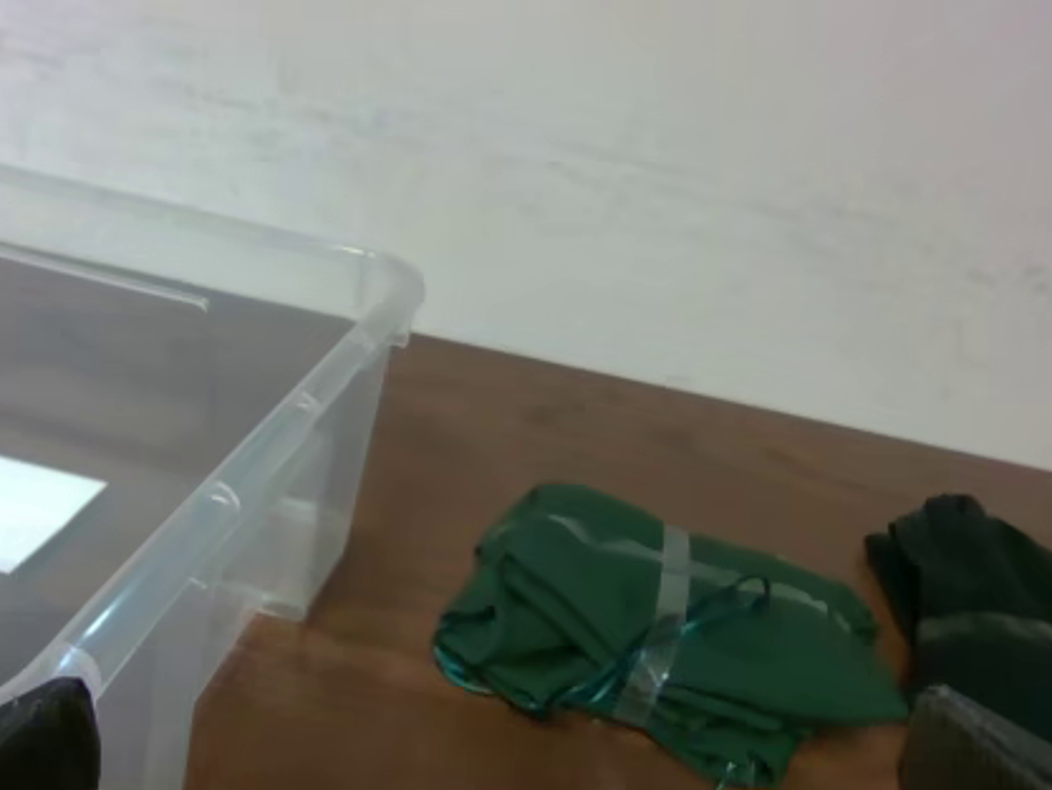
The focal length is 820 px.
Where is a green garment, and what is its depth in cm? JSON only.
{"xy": [775, 672], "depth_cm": 30.8}
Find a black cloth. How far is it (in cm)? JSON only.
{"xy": [1017, 634], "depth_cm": 36.7}
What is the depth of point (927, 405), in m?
0.61
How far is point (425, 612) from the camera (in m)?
0.37
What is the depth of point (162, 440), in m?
0.40
